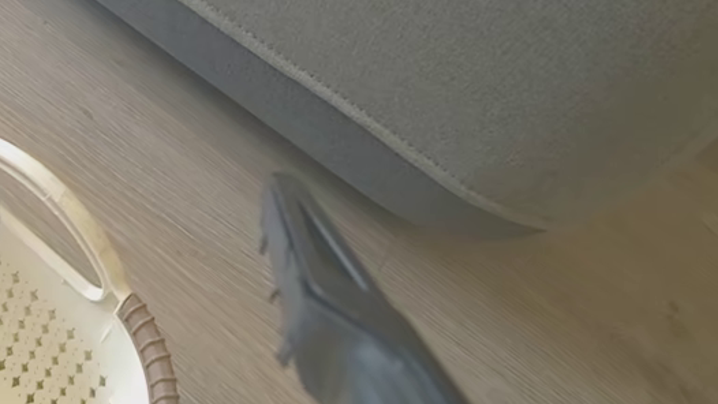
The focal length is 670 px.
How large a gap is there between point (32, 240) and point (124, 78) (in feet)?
0.935

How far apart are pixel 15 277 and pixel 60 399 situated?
72mm

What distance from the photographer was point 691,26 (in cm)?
37.2

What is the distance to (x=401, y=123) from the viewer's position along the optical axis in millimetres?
443

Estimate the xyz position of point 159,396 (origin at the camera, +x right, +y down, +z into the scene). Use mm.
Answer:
(-74, 74, 251)

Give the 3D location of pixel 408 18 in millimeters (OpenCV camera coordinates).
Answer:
(28, -104, 394)

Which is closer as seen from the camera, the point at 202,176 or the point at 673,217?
the point at 202,176

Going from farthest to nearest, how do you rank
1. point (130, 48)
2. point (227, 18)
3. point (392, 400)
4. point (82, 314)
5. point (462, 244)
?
point (462, 244) → point (130, 48) → point (227, 18) → point (82, 314) → point (392, 400)

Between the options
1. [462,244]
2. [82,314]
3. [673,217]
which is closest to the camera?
[82,314]

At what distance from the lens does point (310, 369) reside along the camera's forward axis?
91 mm

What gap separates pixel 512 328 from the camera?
0.598 m

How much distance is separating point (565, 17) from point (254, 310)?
266 mm

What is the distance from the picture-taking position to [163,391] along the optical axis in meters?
0.252

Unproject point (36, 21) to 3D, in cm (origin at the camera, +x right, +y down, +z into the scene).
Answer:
(-26.5, -15.0, 50.5)

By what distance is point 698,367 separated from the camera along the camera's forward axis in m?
0.686

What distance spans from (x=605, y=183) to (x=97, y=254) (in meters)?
0.320

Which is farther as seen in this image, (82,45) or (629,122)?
(82,45)

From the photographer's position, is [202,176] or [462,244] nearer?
[202,176]

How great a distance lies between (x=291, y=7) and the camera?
0.413m

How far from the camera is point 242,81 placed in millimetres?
486

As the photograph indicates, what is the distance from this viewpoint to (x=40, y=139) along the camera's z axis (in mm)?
451

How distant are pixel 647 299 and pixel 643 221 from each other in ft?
0.318
